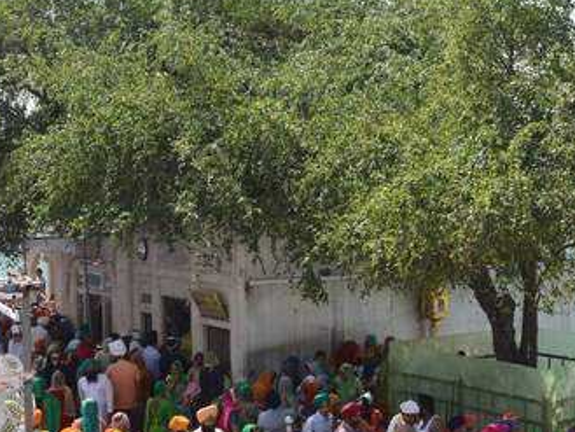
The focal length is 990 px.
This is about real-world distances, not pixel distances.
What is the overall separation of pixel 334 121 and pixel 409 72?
1.14 m

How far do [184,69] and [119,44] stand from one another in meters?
3.72

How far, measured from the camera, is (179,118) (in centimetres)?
1264

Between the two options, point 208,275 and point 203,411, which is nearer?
point 203,411

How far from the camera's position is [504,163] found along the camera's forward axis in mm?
9302

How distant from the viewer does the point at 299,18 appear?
15.3 meters

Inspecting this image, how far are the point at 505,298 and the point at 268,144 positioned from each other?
3353 millimetres

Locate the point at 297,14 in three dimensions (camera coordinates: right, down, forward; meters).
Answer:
(0.17, -3.05, 15.23)

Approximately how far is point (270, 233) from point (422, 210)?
3.29m

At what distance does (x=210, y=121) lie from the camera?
41.4 ft

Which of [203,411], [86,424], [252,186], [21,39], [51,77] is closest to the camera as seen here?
[203,411]

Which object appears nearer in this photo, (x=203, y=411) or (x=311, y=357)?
(x=203, y=411)

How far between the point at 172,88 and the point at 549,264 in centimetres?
581

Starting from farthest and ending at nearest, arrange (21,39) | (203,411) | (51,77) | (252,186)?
(21,39) > (51,77) > (252,186) > (203,411)

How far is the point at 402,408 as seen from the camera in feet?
28.6

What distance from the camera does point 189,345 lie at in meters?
15.2

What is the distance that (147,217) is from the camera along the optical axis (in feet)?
43.2

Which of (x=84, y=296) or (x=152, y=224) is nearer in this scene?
(x=152, y=224)

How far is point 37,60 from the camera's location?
593 inches

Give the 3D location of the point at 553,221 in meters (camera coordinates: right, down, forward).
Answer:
(2.45, 0.04, 8.97)

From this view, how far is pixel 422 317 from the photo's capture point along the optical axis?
14.7 meters

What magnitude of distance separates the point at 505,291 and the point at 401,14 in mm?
4854

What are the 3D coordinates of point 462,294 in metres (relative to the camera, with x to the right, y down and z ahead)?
(2.68, 1.21, 15.00)
